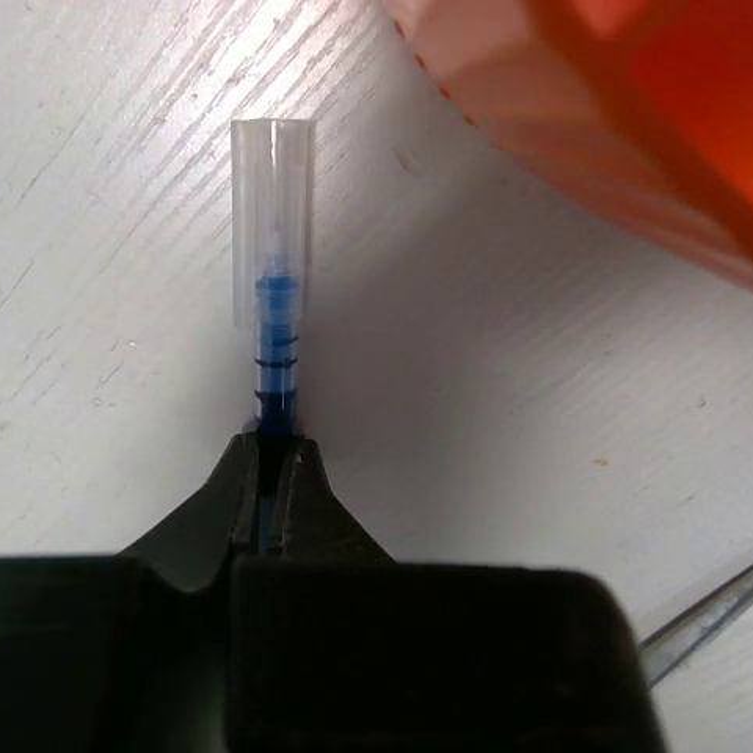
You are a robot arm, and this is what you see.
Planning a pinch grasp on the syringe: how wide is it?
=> approx. 0.6 inches
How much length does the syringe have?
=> approx. 2.6 inches
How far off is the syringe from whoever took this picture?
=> approx. 4.8 inches
